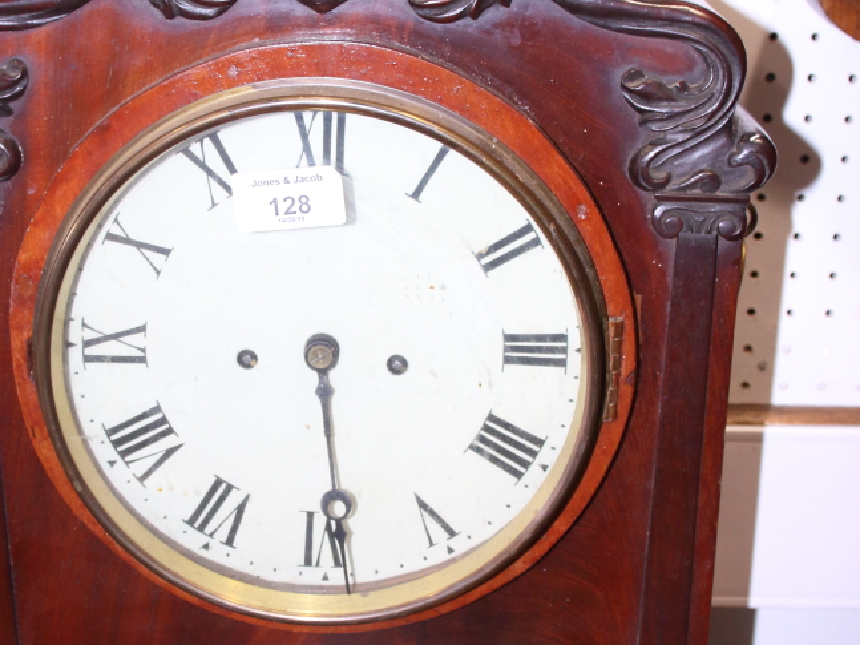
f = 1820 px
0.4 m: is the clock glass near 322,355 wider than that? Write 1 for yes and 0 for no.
0

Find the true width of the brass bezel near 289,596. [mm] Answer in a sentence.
The real-world width of the brass bezel near 289,596 is close to 238 mm.

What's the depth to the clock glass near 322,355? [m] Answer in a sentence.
The clock glass near 322,355 appears at a camera distance of 0.764 m.

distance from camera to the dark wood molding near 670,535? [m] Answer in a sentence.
The depth of the dark wood molding near 670,535 is 0.791 m.

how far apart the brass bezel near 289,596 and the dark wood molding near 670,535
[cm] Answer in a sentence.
The estimated distance from the dark wood molding near 670,535 to the brass bezel near 289,596 is 17.0 cm.

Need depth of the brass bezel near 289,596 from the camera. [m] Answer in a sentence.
Relative to the camera, the brass bezel near 289,596 sits at a depth of 0.810 m.

